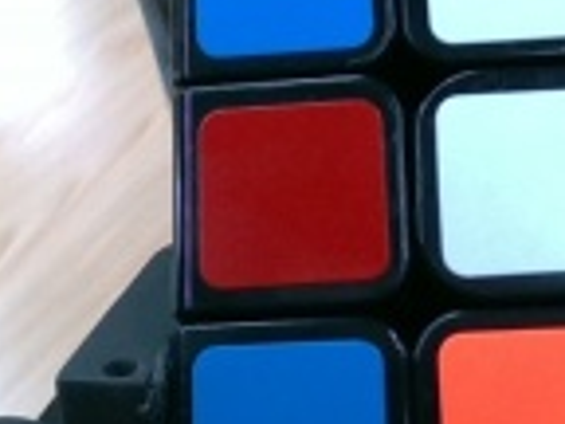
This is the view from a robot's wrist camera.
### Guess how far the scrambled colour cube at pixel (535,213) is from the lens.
7.6 centimeters, roughly.

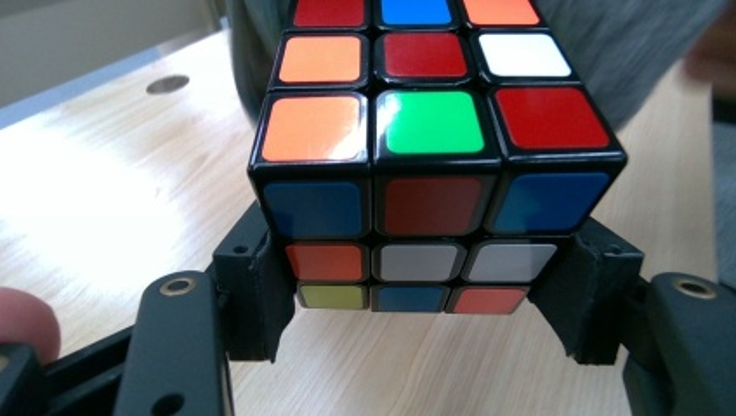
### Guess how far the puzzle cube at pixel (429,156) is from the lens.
6.4 centimeters, roughly.

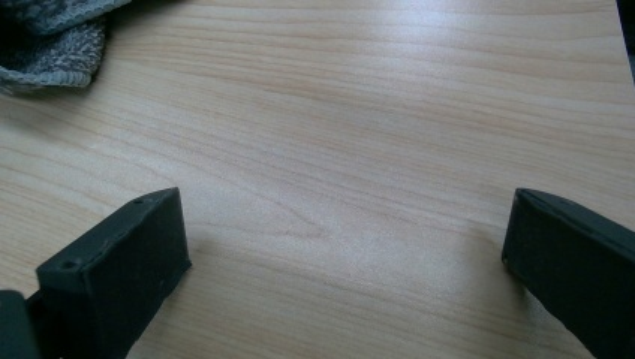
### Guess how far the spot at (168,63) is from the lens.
13.5 centimeters, roughly.

